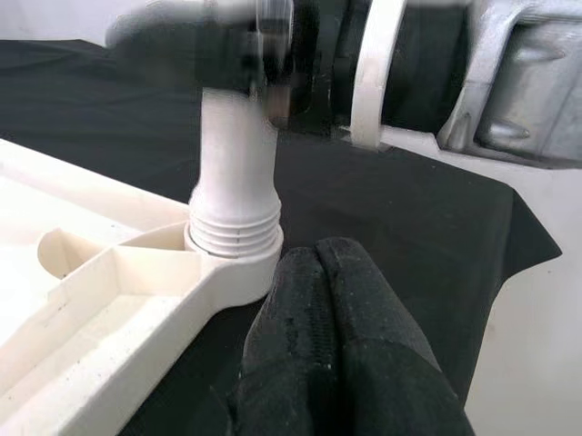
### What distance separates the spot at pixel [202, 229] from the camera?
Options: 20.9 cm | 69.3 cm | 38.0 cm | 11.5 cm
20.9 cm

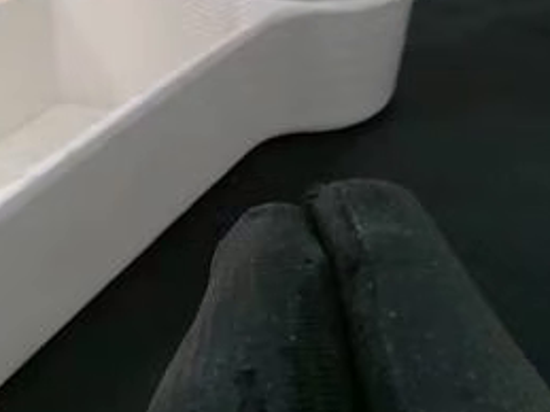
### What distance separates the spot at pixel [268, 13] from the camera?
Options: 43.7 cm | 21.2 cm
21.2 cm

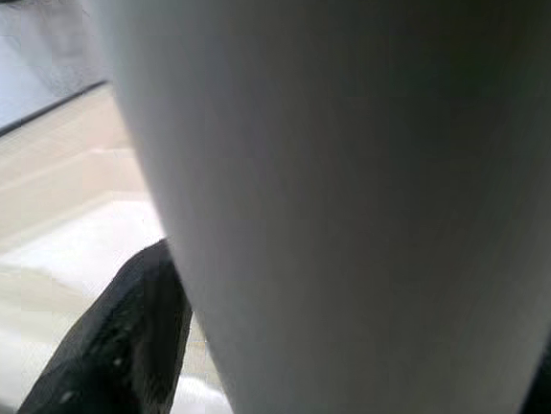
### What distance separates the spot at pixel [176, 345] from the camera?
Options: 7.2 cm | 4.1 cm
7.2 cm

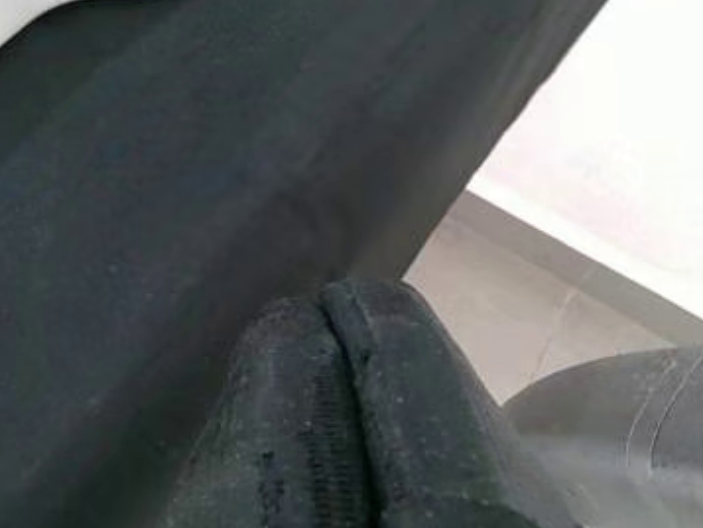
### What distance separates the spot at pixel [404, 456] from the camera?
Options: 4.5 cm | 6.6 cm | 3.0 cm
6.6 cm

